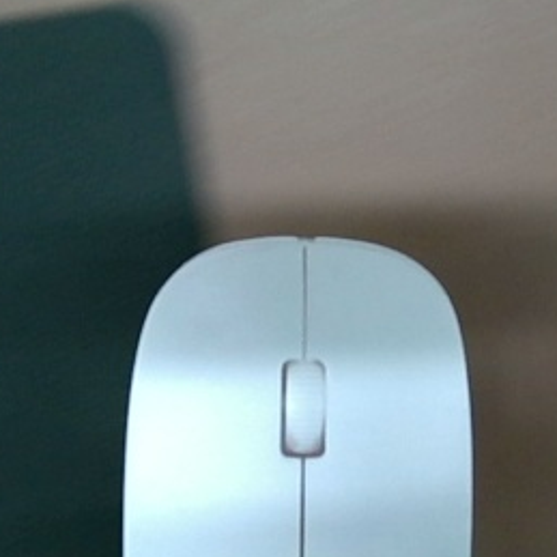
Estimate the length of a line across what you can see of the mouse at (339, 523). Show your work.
Real size ≈ 5.8 cm
Edges: (123, 523), (472, 523)
Size in pixels = 472 - 123 = 349 px
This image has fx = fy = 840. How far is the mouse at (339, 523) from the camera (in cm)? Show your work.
Distance = focal length × real size / size in pixels = 840 × 5.8 / 349 = 14.0 cm
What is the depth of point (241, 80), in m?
0.179
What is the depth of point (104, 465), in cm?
19.9
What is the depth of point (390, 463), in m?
0.140
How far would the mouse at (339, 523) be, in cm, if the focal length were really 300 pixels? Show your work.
Distance = focal length × real size / size in pixels = 300 × 5.8 / 349 = 5.0 cm
